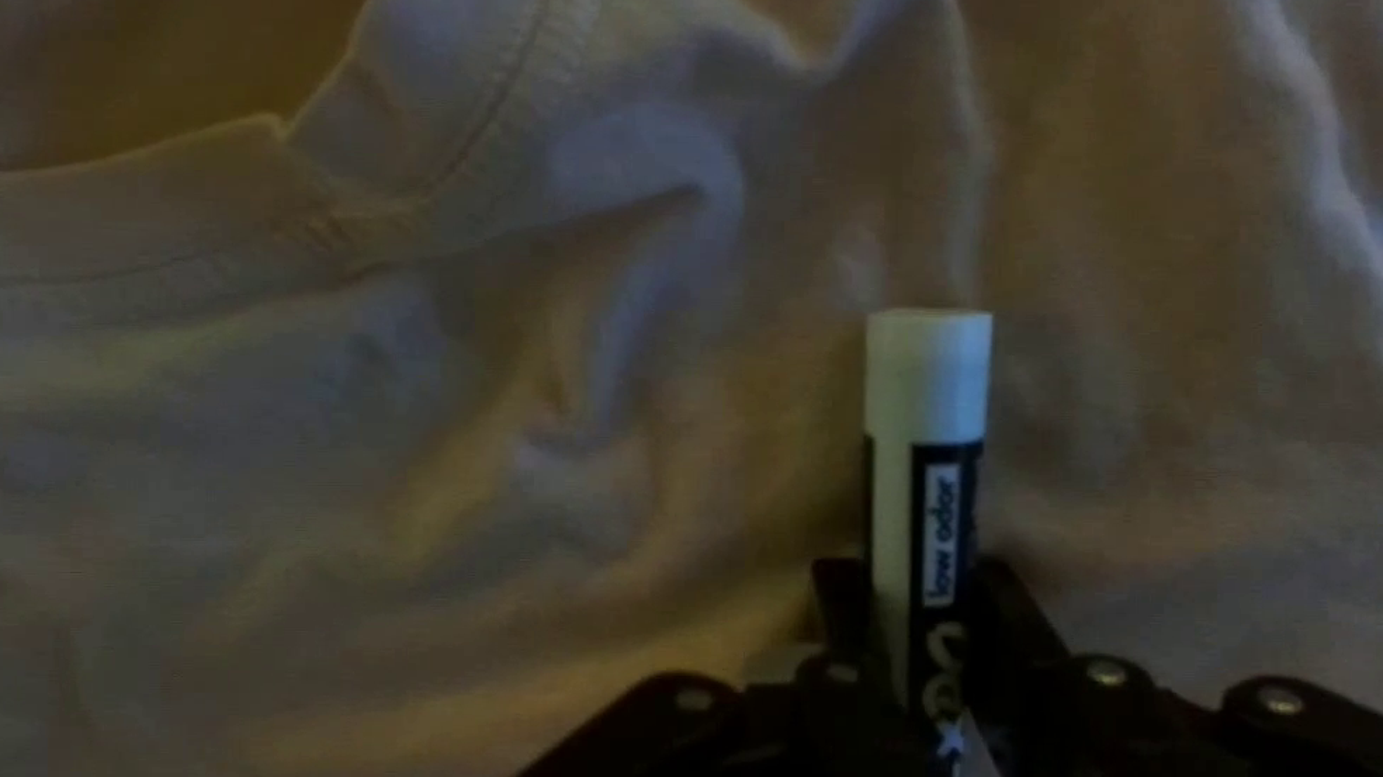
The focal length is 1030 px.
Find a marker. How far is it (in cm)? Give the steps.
Position in the image: (925, 343)
Endpoints: (867, 530), (974, 537)
Span in pixels = sqrt((974 - 867)^2 + (537 - 530)^2) = 107 px
Real span ≈ 1.6 cm
Depth = focal length * real span / span in pixels = 1030 * 1.6 / 107 = 15.4 cm
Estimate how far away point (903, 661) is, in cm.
15.8
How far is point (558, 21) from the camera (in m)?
0.14
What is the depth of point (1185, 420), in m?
0.17
